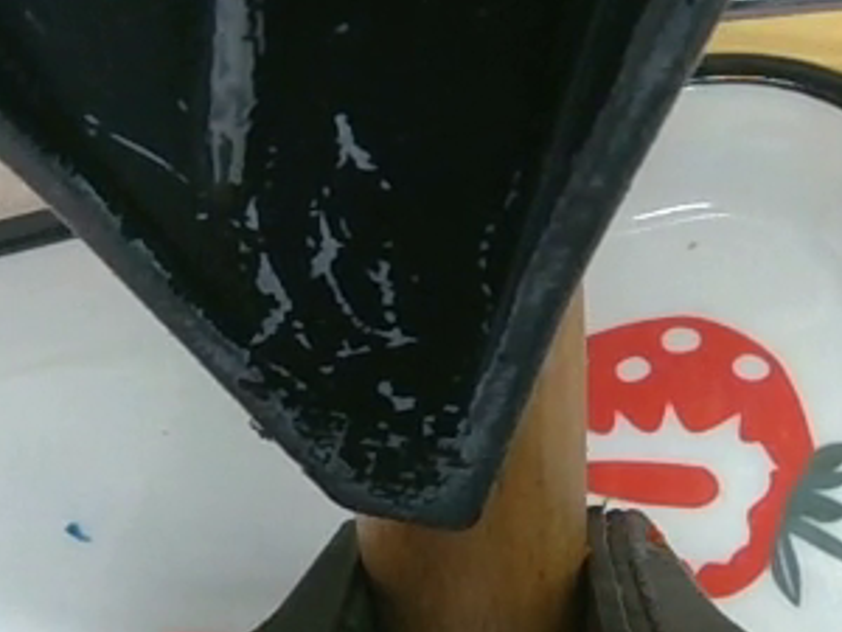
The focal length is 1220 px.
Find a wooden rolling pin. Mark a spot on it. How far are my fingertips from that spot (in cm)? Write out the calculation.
Where the fingertips would meet: pixel (502, 543), depth: about 14.9 cm
Wooden rolling pin: pixel (478, 624), depth: about 12.6 cm
Ahead = object depth - fingertip depth = 12.6 - 14.9 = -2.3 cm
Right of the fingertips: about -0.3 cm
Down from the fingertips: about 0.6 cm
Straight-line distance = sqrt(ahead^2 + right^2 + down^2) = sqrt((-2.3)^2 + (-0.3)^2 + 0.6^2) = 2.4 cm
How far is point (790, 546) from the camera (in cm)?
19.3
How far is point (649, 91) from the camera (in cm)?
6.8
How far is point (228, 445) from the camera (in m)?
0.207
